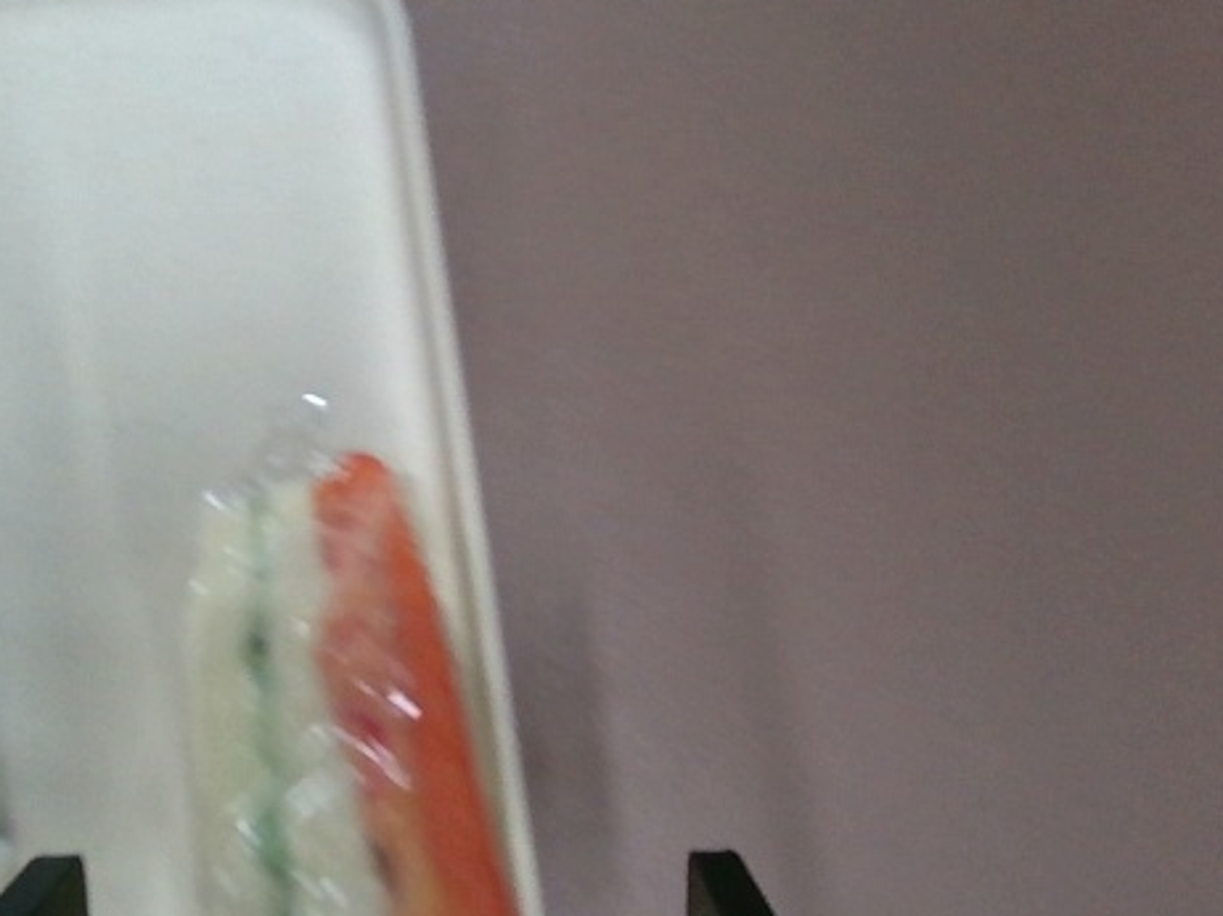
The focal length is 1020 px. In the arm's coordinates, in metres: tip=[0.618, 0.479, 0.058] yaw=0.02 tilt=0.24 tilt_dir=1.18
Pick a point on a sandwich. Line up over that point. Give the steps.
Sandwich: at (361, 774)
Going straight down, the gripper lands at: (394, 835)
Offset right in the picture: about -0.006 m
Offset up in the picture: about 0.011 m
Picture right, in the arm's axes = (cos(yaw), sin(yaw)) = (cos(0.02), sin(0.02)) = (1.000, 0.020)
Picture up, in the arm's axes = (-sin(yaw), cos(yaw)) = (-0.020, 1.000)
Move = offset right * picture right + offset up * picture up = -0.006 * (1.000, 0.020) + 0.011 * (-0.020, 1.000) = (-0.006, 0.011) m
New position = tip + move = (0.618, 0.479) + (-0.006, 0.011) = (0.612, 0.490) m
Distance to move = sqrt((-0.006)^2 + 0.011^2) = 0.013 m
Lined up before moving (within 0.02 m)? 0.013 < 0.02, so yes
